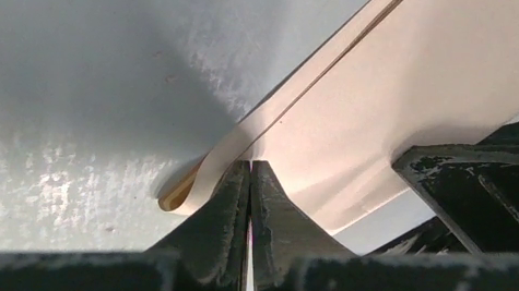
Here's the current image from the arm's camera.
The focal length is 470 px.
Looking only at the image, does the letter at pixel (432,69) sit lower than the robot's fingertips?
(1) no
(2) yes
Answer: 1
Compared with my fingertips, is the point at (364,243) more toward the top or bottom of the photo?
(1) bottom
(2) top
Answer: 1
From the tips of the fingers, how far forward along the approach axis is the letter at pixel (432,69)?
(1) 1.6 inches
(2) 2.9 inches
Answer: 1
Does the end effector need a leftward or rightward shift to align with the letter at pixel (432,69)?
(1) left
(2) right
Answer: 2
